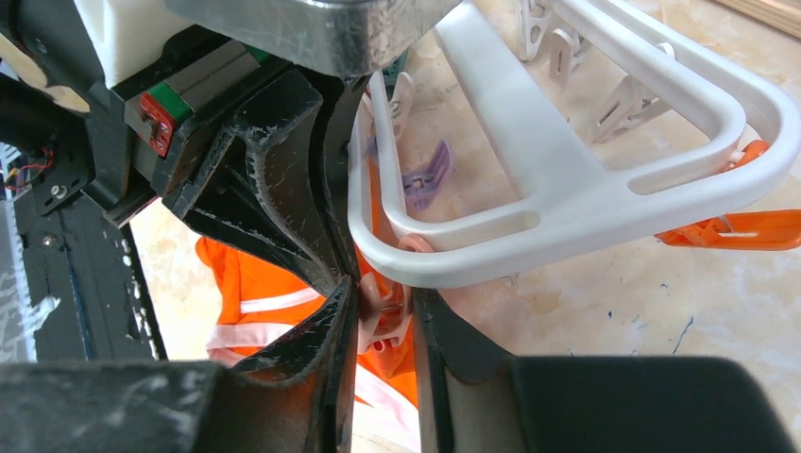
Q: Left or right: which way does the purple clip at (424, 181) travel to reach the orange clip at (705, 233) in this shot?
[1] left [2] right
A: 2
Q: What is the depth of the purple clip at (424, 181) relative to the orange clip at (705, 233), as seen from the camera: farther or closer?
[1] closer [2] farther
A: 2
